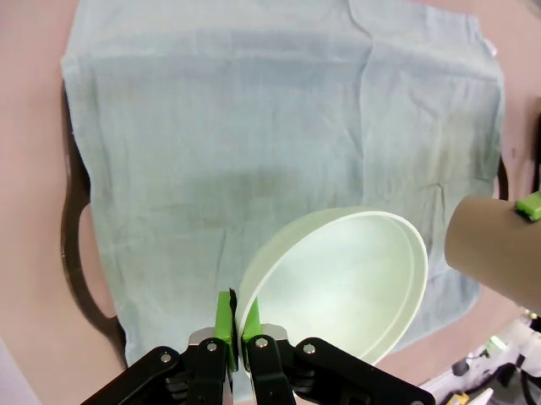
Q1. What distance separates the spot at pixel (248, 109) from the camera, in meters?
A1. 0.196 m

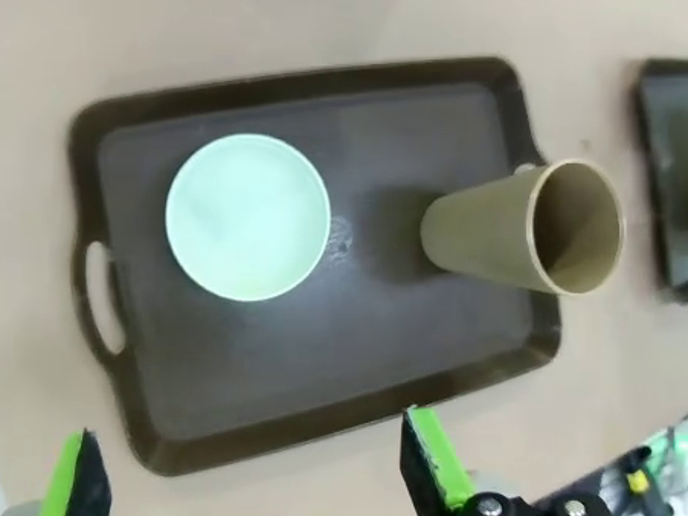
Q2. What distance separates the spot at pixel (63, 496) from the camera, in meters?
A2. 0.099 m

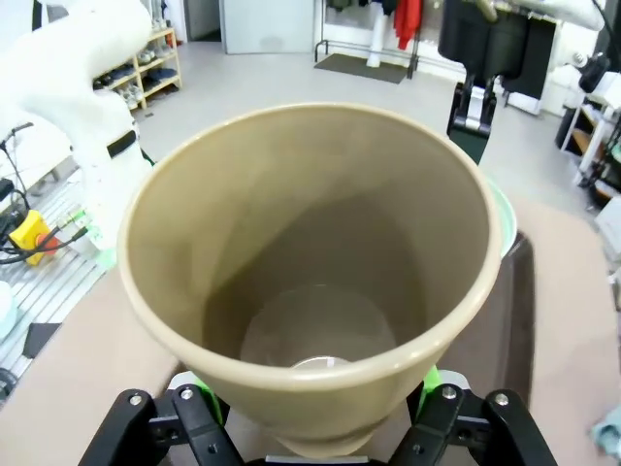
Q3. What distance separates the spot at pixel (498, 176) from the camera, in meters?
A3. 2.074 m

